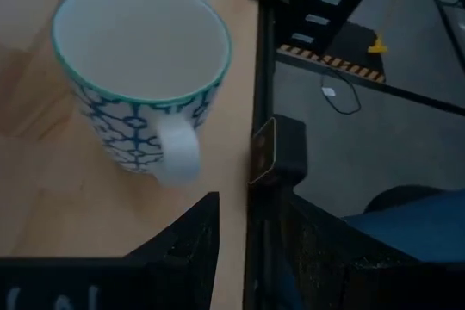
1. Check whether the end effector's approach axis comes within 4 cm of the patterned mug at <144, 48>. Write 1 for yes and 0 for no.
0
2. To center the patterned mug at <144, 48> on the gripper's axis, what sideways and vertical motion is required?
Left by 2.1 in / up by 2.3 in.
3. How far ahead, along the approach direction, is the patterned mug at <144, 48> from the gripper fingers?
Roughly 2.2 in.
